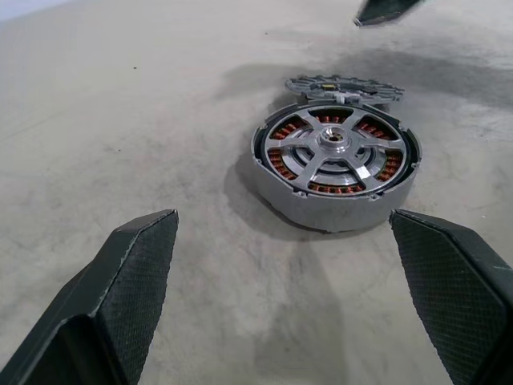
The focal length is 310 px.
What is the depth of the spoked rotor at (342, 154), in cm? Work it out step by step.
True size ≈ 8.0 cm
Edge pixels: (252, 143), (419, 165)
Size in pixels = √((419 - 252)² + (165 - 143)²) = 168 px
Depth = focal length × true size / size in pixels = 310 × 8.0 / 168 = 14.8 cm
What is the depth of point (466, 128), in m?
0.197
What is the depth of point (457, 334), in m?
0.068
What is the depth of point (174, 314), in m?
0.121
